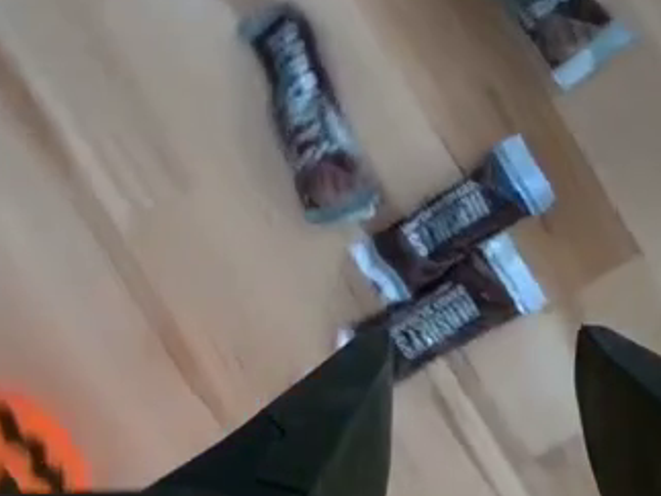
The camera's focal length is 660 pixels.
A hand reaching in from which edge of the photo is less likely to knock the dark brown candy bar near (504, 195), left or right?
Left.
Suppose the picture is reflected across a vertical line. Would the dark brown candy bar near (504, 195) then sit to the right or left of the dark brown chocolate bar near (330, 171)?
Left.
